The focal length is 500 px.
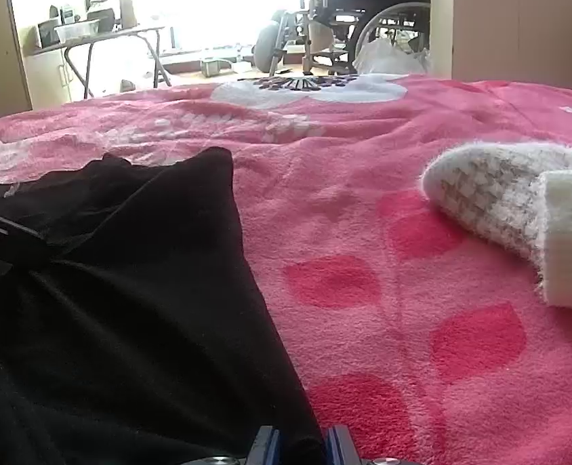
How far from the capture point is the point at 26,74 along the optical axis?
1.729m

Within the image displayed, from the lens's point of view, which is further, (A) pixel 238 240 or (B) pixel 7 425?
(A) pixel 238 240

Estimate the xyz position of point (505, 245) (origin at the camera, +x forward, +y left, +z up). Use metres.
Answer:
(0.245, -0.112, -0.004)

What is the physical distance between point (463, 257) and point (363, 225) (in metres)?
0.060

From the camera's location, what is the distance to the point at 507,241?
0.241 metres

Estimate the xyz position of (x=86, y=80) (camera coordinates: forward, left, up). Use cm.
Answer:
(210.0, 88.7, 71.0)

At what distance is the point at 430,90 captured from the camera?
19.68 inches

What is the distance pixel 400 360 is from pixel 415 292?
0.160ft

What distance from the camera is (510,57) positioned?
4.250 ft

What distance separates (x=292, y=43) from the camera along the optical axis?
2066 mm

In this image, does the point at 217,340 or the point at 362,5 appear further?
the point at 362,5

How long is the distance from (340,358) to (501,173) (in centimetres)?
15.4

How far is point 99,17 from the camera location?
181.4cm

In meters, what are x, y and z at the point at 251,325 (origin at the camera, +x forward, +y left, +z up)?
(0.197, 0.014, -0.036)

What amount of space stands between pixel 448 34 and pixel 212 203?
4.434ft

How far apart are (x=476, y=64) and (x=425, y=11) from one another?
0.388 m

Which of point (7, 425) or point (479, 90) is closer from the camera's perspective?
point (7, 425)

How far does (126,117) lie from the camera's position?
18.64 inches

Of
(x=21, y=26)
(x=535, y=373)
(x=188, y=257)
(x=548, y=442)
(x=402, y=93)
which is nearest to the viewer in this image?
(x=548, y=442)

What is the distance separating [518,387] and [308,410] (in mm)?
80

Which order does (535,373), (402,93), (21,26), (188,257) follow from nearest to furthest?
(535,373)
(188,257)
(402,93)
(21,26)

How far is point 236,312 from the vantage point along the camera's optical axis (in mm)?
205

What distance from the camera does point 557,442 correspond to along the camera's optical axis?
0.140m
